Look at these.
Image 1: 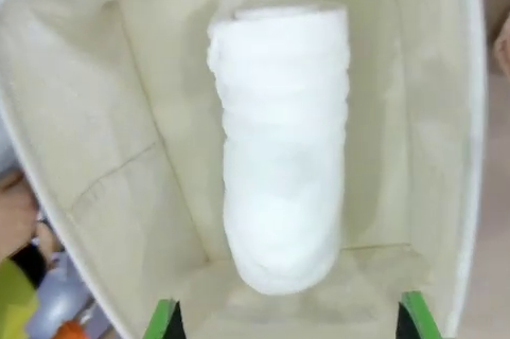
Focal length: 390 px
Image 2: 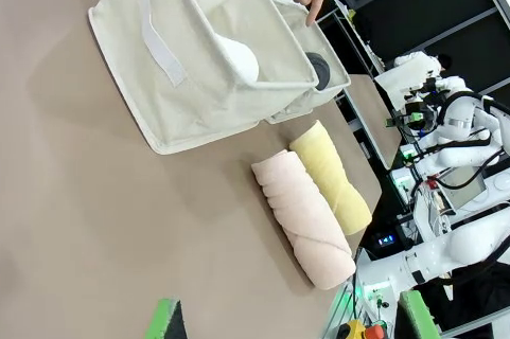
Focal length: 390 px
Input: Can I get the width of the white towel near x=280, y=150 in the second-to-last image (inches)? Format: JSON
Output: {"result_in": 2.9}
